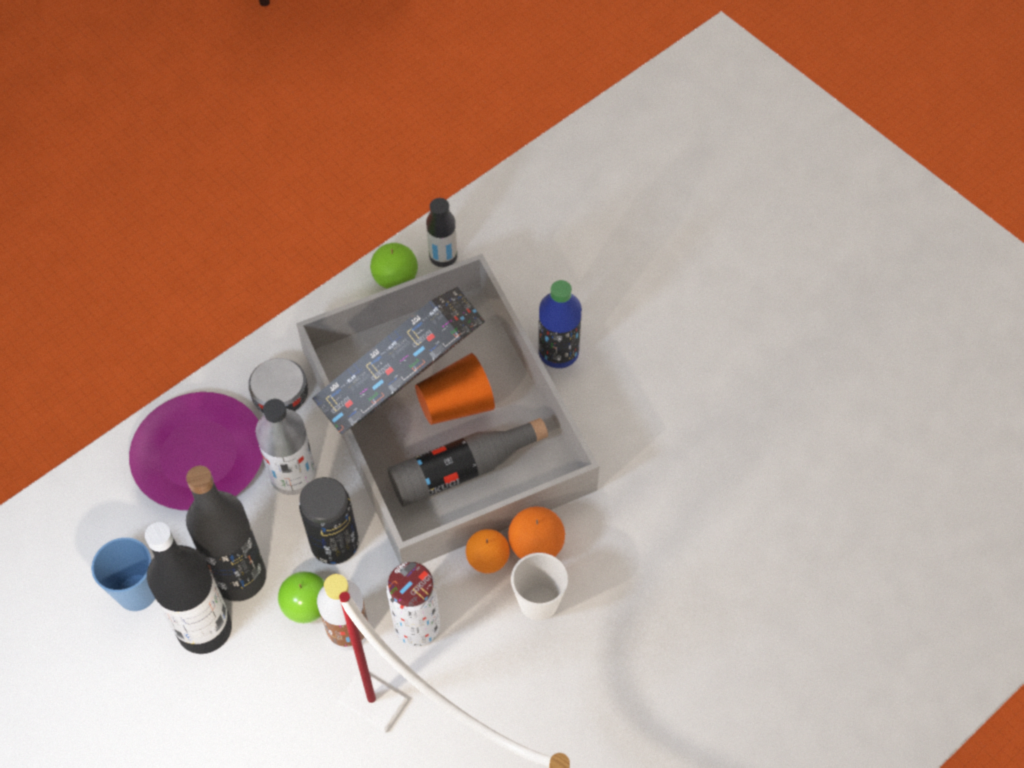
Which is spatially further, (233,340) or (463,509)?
(233,340)

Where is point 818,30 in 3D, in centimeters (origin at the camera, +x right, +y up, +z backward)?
(78.9, 90.9, -382.0)

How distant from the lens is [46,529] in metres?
2.100

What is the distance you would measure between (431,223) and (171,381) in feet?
4.084

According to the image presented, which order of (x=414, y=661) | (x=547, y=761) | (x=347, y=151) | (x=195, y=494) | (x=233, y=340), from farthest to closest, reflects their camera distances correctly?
(x=347, y=151), (x=233, y=340), (x=414, y=661), (x=195, y=494), (x=547, y=761)

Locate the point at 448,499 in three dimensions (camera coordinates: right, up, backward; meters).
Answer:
(-0.091, -0.165, -2.117)

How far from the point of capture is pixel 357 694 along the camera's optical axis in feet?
6.422

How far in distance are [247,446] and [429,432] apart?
26.4cm

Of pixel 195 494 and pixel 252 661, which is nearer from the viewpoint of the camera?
pixel 195 494

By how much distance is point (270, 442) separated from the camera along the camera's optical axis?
200.5cm

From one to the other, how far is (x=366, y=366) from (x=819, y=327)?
0.713 meters

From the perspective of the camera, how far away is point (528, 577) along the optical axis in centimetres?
202.3

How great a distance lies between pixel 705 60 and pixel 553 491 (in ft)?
2.943

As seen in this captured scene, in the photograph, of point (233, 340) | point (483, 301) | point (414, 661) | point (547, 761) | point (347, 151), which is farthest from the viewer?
point (347, 151)

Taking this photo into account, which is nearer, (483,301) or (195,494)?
(195,494)

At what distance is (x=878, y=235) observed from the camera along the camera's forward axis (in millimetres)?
2354

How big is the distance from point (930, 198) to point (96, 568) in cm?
140.5

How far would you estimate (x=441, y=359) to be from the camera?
2.237m

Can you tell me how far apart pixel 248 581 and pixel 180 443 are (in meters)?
0.274

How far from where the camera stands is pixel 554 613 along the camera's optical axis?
2.030 metres

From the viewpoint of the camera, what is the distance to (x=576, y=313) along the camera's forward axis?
6.999ft

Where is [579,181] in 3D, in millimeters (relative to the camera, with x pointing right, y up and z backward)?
(110, 329, -2413)

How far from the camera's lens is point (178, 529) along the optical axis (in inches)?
82.61
